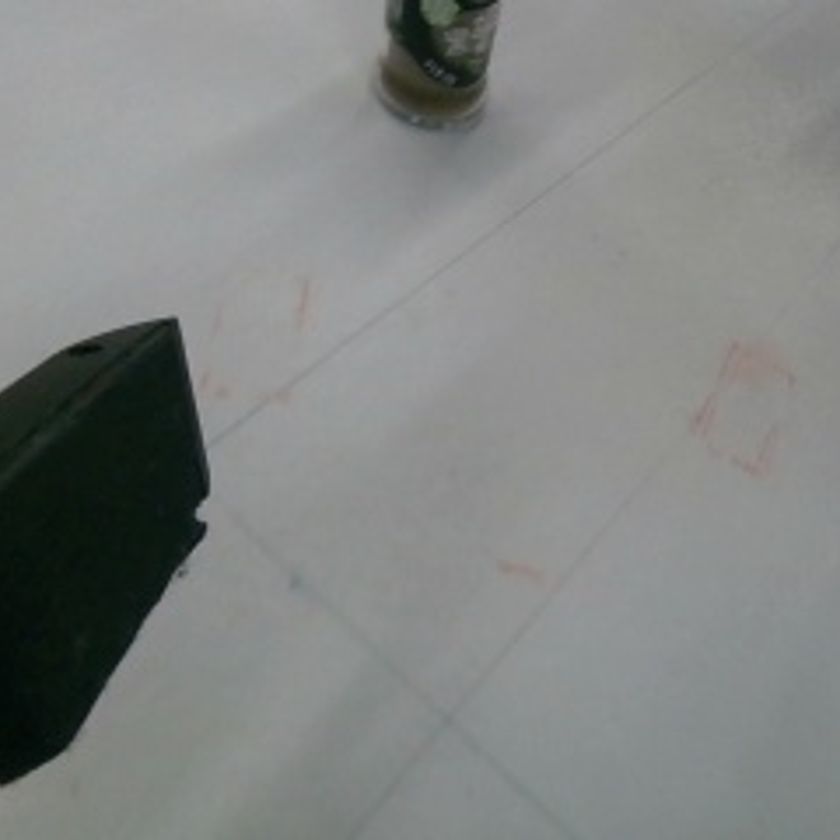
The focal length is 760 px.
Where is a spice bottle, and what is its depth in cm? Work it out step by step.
Pixel: (435, 92)
Endpoints: (388, 52), (484, 68)
Size in the image = √((484 − 388)² + (68 − 52)²) = 97 px
Actual size ≈ 3.3 cm
Depth = focal length × actual size / size in the image = 760 × 3.3 / 97 = 25.9 cm
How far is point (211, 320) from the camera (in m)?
0.215
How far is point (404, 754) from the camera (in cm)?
17.2
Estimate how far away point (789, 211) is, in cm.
29.9
